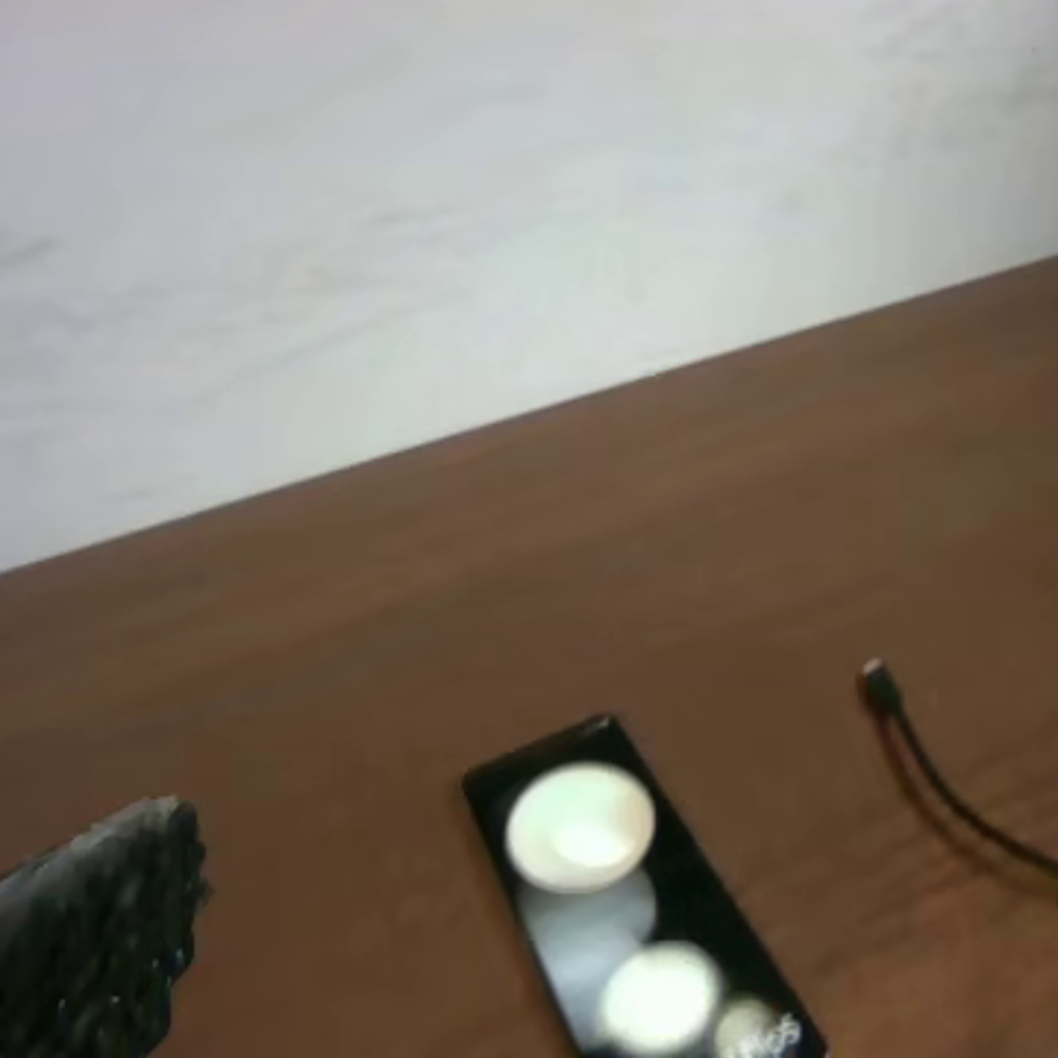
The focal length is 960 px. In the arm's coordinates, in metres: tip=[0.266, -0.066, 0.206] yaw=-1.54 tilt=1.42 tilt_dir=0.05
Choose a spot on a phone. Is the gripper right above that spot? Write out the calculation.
Phone: at (665, 983)
Going straight down, the gripper lands: below the picture
Gap right in the picture ≈ -0.025 m
Gap up in the picture ≈ 0.112 m
Picture right, in the arm's axes = (cos(yaw), sin(yaw)) = (cos(-1.54), sin(-1.54)) = (0.031, -1.000)
Picture up, in the arm's axes = (-sin(yaw), cos(yaw)) = (1.000, 0.031)
Move = gap right × picture right + gap up × picture up = -0.025 × (0.031, -1.000) + 0.112 × (1.000, 0.031) = (0.111, 0.028) m
Target = tip + move = (0.266, -0.066) + (0.111, 0.028) = (0.377, -0.038) m
Length of the move = √(0.111² + 0.028²) = 0.114 m
Lined up (within 0.02 m)? 0.114 ≥ 0.02, so no
